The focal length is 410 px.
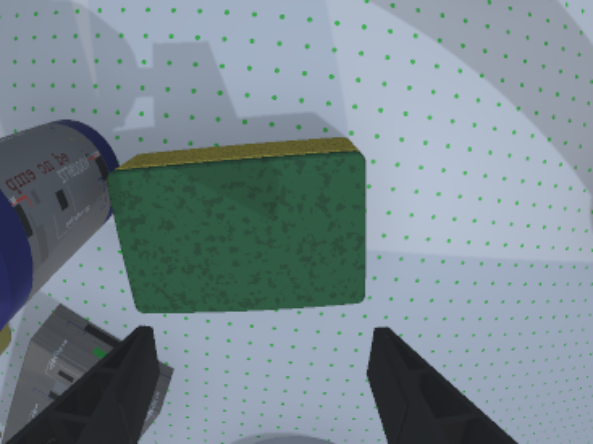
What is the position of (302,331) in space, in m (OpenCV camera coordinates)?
(0.005, 0.068, 0.246)

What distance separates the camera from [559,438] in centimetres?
32.0

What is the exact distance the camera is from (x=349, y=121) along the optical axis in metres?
0.200

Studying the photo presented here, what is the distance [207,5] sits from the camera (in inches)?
6.91

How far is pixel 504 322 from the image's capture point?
253mm

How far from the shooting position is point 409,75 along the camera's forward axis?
0.192 meters

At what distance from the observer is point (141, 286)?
18.6 cm

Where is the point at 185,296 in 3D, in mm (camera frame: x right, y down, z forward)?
(-53, 36, 188)

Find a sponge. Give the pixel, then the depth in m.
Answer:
(243, 226), 0.176 m

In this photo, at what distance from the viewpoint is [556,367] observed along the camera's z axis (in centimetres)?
27.7

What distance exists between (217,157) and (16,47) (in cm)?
13.7

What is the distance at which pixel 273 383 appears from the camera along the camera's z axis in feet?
0.860

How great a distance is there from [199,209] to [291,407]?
175 millimetres

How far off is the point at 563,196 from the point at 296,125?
6.81 inches
